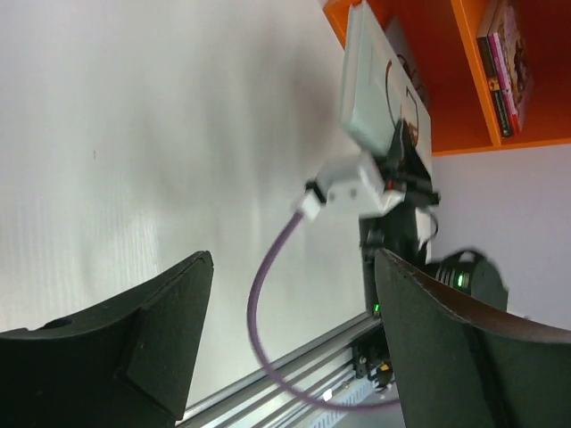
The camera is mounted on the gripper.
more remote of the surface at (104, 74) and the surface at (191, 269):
The surface at (104, 74)
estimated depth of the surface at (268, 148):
46.2 centimeters
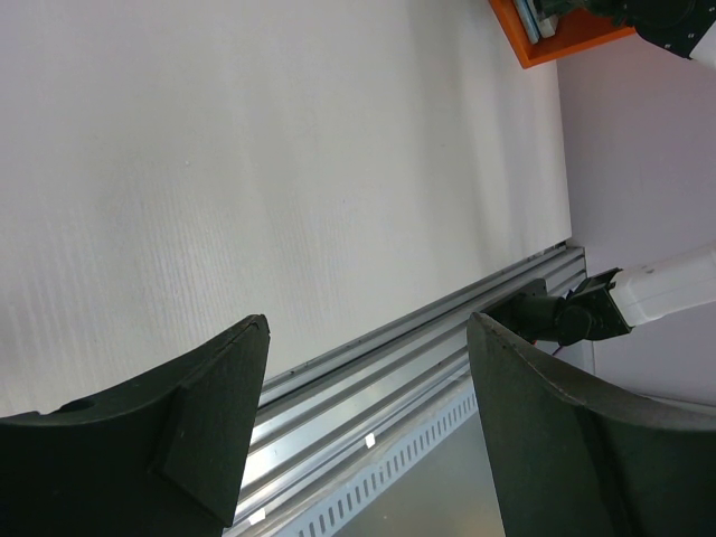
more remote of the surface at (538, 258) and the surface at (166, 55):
The surface at (538, 258)
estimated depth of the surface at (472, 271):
55.4 centimeters
